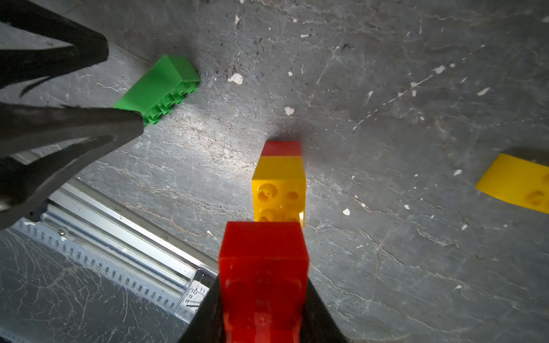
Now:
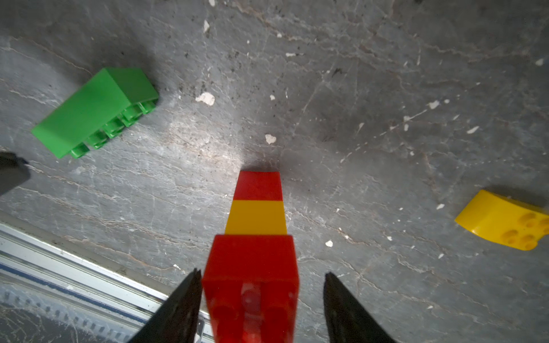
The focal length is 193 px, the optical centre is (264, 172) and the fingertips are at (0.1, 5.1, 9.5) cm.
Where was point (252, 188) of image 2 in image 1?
[274, 149]
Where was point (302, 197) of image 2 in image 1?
[319, 165]
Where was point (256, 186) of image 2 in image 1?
[277, 148]
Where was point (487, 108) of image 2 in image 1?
[495, 69]
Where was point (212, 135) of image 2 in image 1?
[241, 110]
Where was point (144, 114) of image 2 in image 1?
[189, 93]
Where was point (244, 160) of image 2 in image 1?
[267, 131]
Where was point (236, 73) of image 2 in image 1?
[260, 55]
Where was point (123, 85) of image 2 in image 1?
[177, 65]
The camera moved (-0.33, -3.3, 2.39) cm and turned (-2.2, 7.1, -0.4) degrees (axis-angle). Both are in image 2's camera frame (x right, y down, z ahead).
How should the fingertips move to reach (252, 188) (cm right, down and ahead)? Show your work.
Match in image 1: (274, 149)
Lens distortion: small, but non-square pixels can throw off triangulation
Depth by eye ≈ 13.1 cm
Right of the camera = (x - centre x) * depth / focal length = (252 - 264) * 13.1 / 193 = -0.8 cm
Down from the camera = (y - centre y) * depth / focal length = (188 - 172) * 13.1 / 193 = 1.1 cm
From the fingertips = (right, down, depth) - fingertips = (-0.8, 1.1, 13.1) - (0.1, 5.1, 9.5) = (-0.9, -4.0, 3.6) cm
Between the fingers? no
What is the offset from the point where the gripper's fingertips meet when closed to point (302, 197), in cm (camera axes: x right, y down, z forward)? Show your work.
Match in image 1: (319, 165)
Lens distortion: small
Without the rotation = (319, 165) rotated by (2.2, -7.1, 0.4) degrees = (294, 158)
Parallax in y = 158 - 197 = -39 px
Pixels from centre = 158 - 172 = -14 px
Depth = (focal length * move down - pixels from centre * move ahead) / parallax = (193 * (-3.3) - (-14) * 2.39) / (-39) = (-636.9 - (-33.46)) / (-39) = -603.44 / (-39) = 15.5 cm
Right of the camera = (x - centre x) * depth / focal length = (302 - 264) * 15.5 / 193 = 3.1 cm
Down from the camera = (y - centre y) * depth / focal length = (197 - 172) * 15.5 / 193 = 2.0 cm
From the fingertips = (right, down, depth) - fingertips = (3.1, 2.0, 15.5) - (0.1, 5.1, 9.5) = (3.0, -3.1, 6.0) cm
Between the fingers? no
